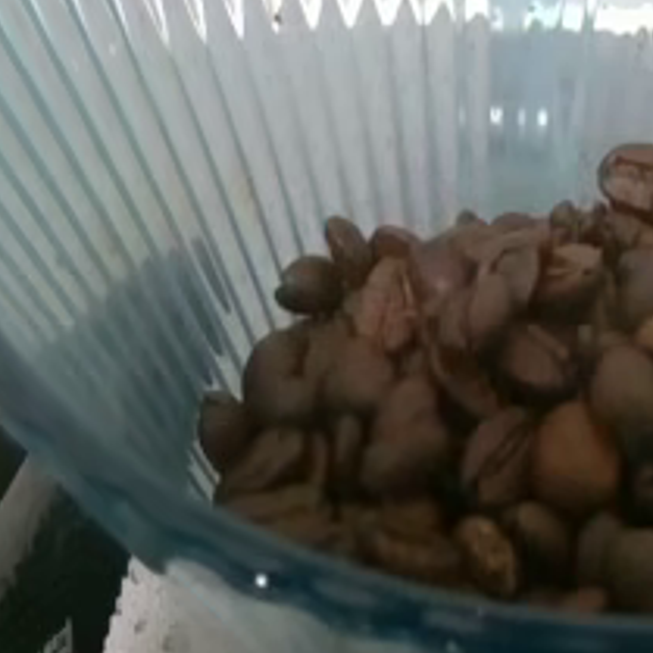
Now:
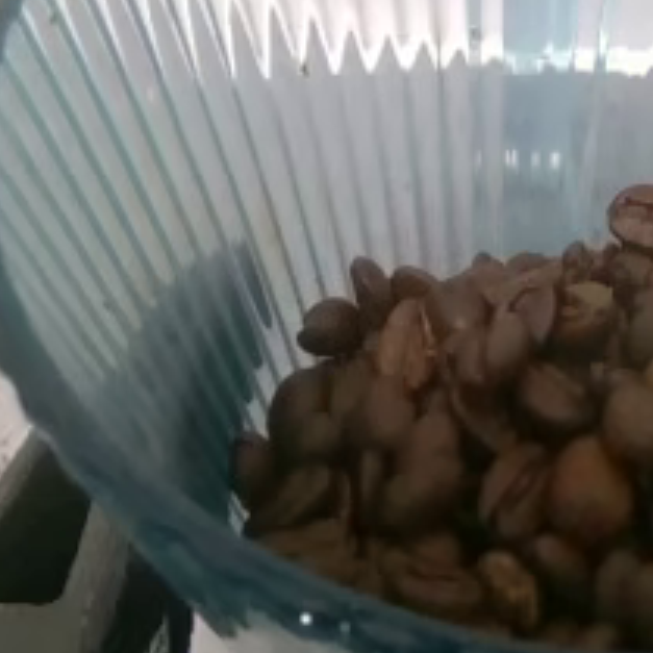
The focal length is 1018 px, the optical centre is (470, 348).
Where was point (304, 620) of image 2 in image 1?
[259, 581]
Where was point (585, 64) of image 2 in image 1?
[573, 21]
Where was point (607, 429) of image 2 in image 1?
[593, 394]
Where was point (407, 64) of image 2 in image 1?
[388, 16]
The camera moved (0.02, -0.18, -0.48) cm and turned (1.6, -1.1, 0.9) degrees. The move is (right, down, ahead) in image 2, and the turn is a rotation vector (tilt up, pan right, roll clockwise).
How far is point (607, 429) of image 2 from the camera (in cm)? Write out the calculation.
Same point in image 1: (593, 394)
Lens distortion: small
Without the rotation = (593, 394) rotated by (-1.6, 1.1, -0.9) degrees = (614, 421)
Disparity in y = 421 - 429 = -8 px, too small to triangulate
Estimated depth ≈ 11.0 cm
